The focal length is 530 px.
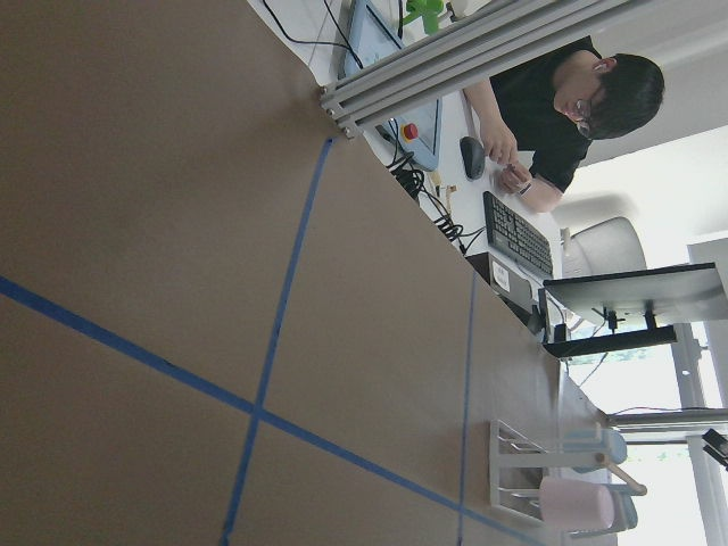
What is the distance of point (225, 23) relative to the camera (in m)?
0.545

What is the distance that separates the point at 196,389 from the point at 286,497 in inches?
5.46

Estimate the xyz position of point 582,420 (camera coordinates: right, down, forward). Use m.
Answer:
(0.523, 0.346, 1.266)

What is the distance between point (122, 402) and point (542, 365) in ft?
3.034

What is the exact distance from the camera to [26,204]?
356mm

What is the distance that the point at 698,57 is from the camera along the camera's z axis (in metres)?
2.151

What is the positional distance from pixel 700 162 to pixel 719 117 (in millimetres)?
214

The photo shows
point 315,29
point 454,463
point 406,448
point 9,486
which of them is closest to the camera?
point 9,486

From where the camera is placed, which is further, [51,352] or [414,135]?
[414,135]

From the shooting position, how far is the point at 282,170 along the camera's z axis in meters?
0.573

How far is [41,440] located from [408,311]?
18.88 inches

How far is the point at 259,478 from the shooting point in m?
0.466

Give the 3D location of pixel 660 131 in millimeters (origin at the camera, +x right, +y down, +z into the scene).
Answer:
(1218, -596, 2172)

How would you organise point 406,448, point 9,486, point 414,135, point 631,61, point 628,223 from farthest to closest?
point 628,223 > point 631,61 > point 414,135 > point 406,448 > point 9,486

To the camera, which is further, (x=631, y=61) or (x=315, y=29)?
(x=631, y=61)

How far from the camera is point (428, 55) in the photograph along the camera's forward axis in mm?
563

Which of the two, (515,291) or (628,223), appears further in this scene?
(628,223)

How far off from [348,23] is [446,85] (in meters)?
0.435

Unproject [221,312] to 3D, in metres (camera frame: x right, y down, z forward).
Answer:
(-0.127, 0.032, 0.469)

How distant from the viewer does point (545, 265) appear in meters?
1.557

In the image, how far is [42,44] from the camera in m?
0.385

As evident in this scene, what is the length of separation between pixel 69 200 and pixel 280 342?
22.5cm

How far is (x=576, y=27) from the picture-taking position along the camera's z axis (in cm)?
51.4
